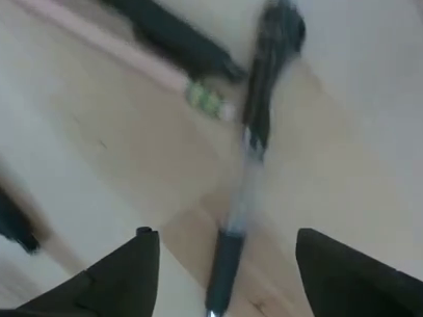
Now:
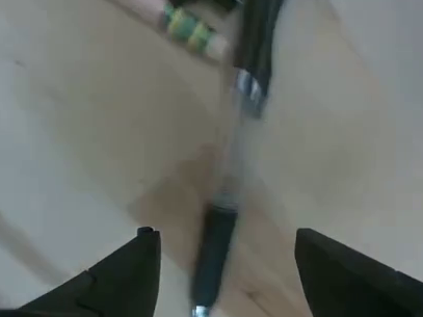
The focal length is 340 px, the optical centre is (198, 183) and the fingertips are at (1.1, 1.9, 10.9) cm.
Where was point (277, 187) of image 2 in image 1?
[278, 216]
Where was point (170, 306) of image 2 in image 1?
[190, 315]
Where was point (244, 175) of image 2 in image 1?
[251, 206]
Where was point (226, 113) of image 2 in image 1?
[235, 160]
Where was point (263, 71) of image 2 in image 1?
[263, 127]
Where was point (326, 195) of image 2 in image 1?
[319, 223]
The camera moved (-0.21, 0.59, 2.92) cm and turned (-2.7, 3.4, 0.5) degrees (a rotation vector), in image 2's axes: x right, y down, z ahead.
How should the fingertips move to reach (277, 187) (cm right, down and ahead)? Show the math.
Same point in image 1: (278, 216)
Lens distortion: small
Corrected for the turn = (278, 216) rotated by (2.7, -3.4, -0.5) degrees = (257, 199)
Disparity in x = 257 - 277 = -20 px
Pixels from centre = 257 - 198 = 59 px
Depth = (focal length · move right - pixels from centre · move ahead) / disparity = (340 · (-0.21) - 59 · 2.92) / (-20) = (-71.4 - 172.28) / (-20) = -243.68 / (-20) = 12.2 cm
Right of the camera = (x - centre x) · depth / focal length = (277 - 198) · 12.2 / 340 = 2.8 cm
Down from the camera = (y - centre y) · depth / focal length = (187 - 183) · 12.2 / 340 = 0.1 cm
From the fingertips = (right, down, depth) - fingertips = (2.8, 0.1, 12.2) - (1.1, 1.9, 10.9) = (1.7, -1.8, 1.3) cm
Would the fingertips close on that exact spot? no
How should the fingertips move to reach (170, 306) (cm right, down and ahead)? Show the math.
Same point in image 1: (190, 315)
Lens distortion: small, but the shift is too small to rely on once the turn is undone
Estimated depth ≈ 13.4 cm
Right of the camera = (x - centre x) · depth / focal length = (170 - 198) · 13.4 / 340 = -1.1 cm
Down from the camera = (y - centre y) · depth / focal length = (306 - 183) · 13.4 / 340 = 4.8 cm
From the fingertips = (right, down, depth) - fingertips = (-1.1, 4.8, 13.4) - (1.1, 1.9, 10.9) = (-2.2, 2.9, 2.5) cm
Would the fingertips close on that exact spot? no
